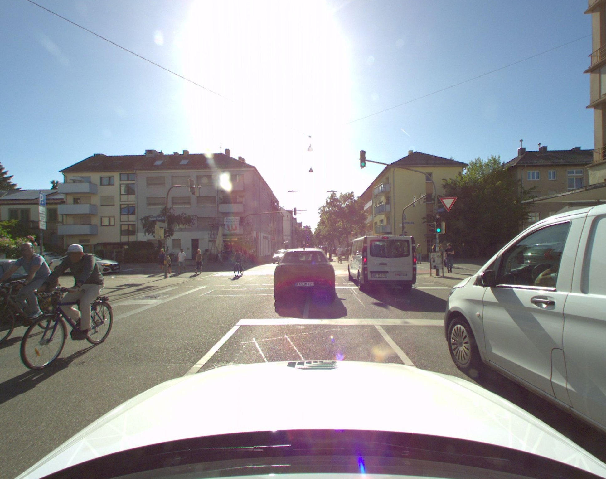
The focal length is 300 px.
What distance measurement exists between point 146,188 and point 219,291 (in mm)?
36202

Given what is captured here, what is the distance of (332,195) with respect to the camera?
49.7 meters

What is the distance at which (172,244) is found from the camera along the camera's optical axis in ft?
135

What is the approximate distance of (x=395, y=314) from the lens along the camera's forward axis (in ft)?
22.4

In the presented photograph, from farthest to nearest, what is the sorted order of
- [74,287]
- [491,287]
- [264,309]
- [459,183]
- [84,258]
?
[459,183] > [264,309] > [84,258] > [74,287] > [491,287]

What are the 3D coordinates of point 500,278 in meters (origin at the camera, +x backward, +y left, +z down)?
(-3.03, -2.00, 0.39)

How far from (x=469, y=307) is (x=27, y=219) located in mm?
54219

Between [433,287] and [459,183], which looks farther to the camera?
[459,183]

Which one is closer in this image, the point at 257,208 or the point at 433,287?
the point at 433,287

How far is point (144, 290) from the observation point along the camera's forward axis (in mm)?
12032

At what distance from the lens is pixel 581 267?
2.19 m

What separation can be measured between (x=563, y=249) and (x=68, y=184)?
1993 inches

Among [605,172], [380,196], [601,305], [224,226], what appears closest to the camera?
[601,305]

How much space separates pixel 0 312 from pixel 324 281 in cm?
658

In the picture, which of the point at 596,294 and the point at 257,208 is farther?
the point at 257,208

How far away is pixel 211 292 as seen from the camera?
35.8 feet

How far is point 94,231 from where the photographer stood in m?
41.1

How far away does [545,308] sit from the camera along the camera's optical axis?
2.41 m

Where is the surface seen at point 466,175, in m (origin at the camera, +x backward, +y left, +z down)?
(-33.62, -18.21, -7.01)

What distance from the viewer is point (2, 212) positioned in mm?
41372

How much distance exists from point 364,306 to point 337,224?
4689cm

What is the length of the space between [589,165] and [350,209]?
37.8 m

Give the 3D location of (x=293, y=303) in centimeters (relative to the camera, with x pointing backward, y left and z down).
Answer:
(-837, 26, 175)
